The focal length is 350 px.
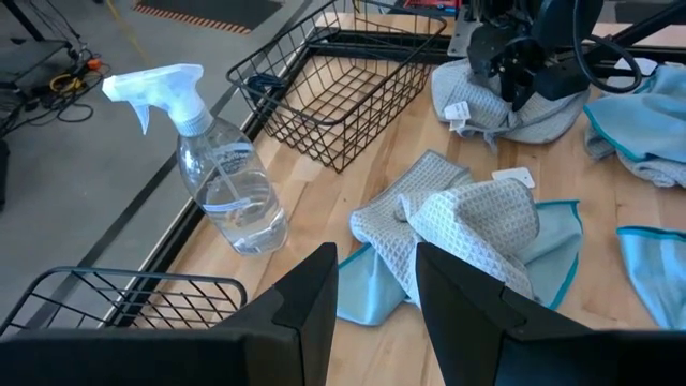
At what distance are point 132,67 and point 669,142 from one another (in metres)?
2.934

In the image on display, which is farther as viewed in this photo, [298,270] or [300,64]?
[300,64]

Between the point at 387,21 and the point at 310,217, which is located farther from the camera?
the point at 387,21

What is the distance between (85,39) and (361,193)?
3394 millimetres

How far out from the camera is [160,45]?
8.548 ft

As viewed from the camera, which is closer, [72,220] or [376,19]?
[376,19]

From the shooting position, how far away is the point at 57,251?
5.195 feet

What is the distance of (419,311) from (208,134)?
0.957ft

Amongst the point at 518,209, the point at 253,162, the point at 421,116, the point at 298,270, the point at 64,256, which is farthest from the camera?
the point at 64,256

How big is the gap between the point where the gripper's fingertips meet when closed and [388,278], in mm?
290

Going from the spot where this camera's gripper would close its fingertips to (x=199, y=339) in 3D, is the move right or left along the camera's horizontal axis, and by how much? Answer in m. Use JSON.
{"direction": "left", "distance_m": 0.025}

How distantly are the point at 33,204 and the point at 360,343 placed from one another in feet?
7.078

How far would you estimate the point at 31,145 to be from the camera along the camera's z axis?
2.074 m

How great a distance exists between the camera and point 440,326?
8.6cm

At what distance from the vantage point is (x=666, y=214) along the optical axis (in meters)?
0.418

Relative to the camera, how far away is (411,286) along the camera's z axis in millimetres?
371

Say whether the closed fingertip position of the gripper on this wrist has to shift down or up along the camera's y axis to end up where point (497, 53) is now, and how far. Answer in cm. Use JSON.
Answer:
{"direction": "up", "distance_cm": 20.1}

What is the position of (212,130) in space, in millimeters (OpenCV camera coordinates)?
(-129, -64, 336)

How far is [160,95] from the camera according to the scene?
29.1cm

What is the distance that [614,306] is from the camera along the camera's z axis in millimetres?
365

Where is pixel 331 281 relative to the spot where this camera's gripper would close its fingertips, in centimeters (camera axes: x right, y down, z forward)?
(-1.4, 0.2, -2.3)

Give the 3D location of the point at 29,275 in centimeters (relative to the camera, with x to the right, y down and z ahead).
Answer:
(-140.5, 34.9, 152.4)

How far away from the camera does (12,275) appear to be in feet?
5.034

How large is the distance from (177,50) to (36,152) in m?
1.116

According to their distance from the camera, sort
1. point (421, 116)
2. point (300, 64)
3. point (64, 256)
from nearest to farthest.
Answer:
1. point (421, 116)
2. point (300, 64)
3. point (64, 256)

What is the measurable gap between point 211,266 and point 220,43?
8.176ft

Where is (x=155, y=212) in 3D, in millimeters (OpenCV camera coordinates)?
(-906, 78, 1645)
